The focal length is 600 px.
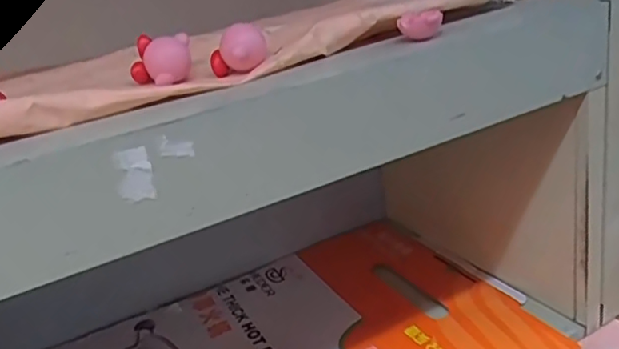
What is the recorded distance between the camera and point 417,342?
515mm

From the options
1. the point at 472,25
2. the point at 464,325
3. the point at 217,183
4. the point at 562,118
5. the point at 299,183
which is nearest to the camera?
the point at 217,183

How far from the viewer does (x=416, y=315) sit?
1.789 feet

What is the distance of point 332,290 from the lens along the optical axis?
0.607 meters

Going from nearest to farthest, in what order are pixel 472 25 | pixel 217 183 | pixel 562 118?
pixel 217 183
pixel 472 25
pixel 562 118

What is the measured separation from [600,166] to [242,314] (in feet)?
1.150

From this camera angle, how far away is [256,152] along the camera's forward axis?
320 millimetres

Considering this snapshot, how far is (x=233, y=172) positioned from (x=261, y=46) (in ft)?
0.314

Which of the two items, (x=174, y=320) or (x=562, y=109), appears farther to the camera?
(x=174, y=320)

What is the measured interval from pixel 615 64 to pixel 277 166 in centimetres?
26.7

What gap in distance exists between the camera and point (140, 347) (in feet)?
1.852

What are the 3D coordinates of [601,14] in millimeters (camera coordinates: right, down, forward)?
(203, -111, 413)

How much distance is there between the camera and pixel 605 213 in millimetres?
485

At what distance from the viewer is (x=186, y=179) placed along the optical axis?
29.9 cm

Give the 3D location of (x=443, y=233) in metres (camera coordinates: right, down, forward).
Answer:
(0.148, 0.065, 0.657)

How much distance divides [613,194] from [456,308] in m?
0.167

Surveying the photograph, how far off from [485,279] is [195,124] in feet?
1.276

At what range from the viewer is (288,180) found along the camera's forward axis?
34.1 centimetres

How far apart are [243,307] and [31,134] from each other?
1.138ft

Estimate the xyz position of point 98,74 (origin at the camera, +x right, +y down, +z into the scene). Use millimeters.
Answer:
(-150, -71, 425)

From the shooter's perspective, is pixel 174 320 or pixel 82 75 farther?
pixel 174 320

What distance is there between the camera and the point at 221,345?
0.551 m

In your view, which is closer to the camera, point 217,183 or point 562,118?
point 217,183
